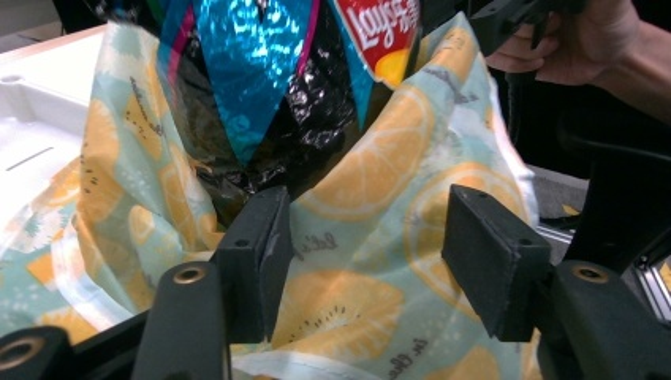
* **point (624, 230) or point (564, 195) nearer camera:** Point (624, 230).
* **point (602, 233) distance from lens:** 38.6 centimetres.
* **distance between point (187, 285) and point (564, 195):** 170.2 centimetres.
